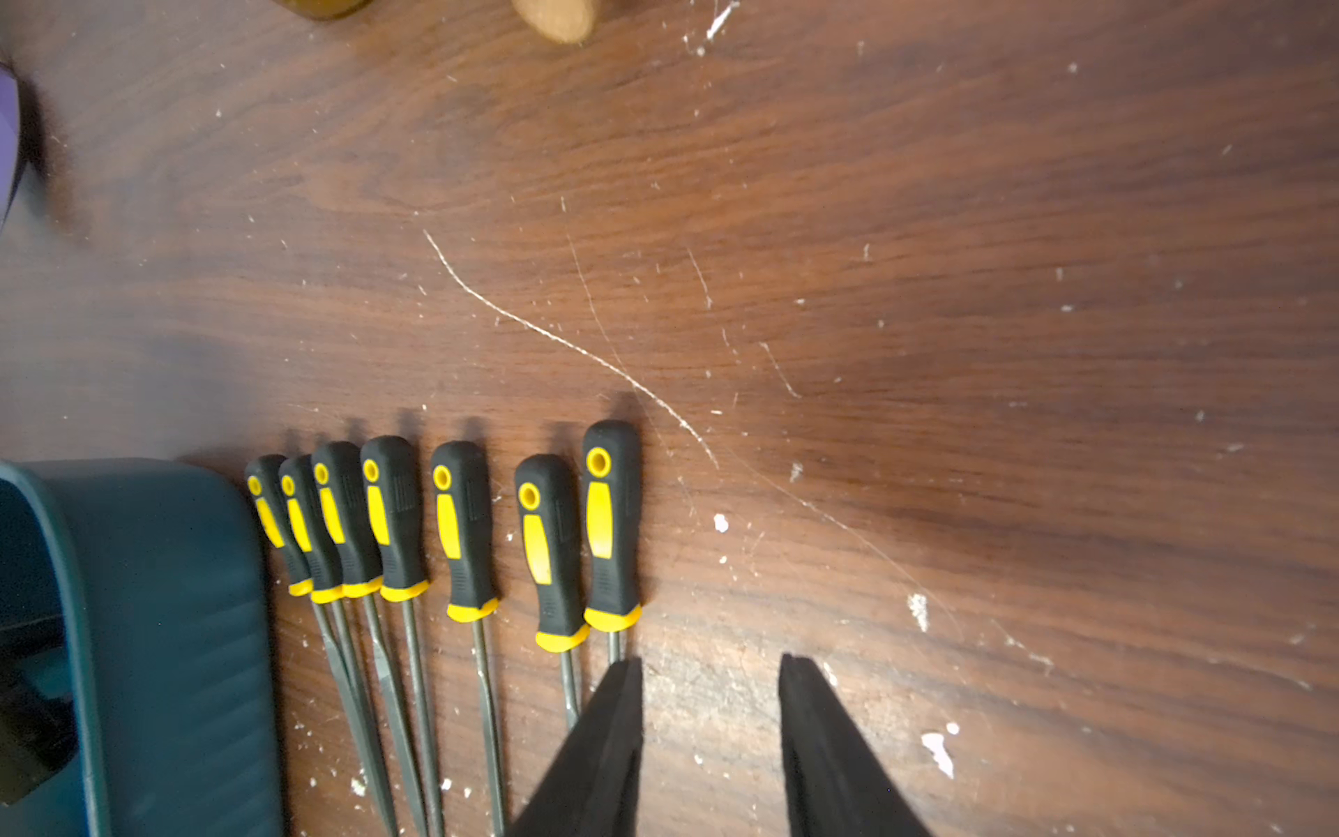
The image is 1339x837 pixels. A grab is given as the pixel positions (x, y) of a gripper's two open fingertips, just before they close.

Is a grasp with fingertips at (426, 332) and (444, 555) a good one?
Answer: No

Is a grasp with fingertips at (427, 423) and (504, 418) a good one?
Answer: No

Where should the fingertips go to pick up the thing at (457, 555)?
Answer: [[462, 413], [474, 638]]

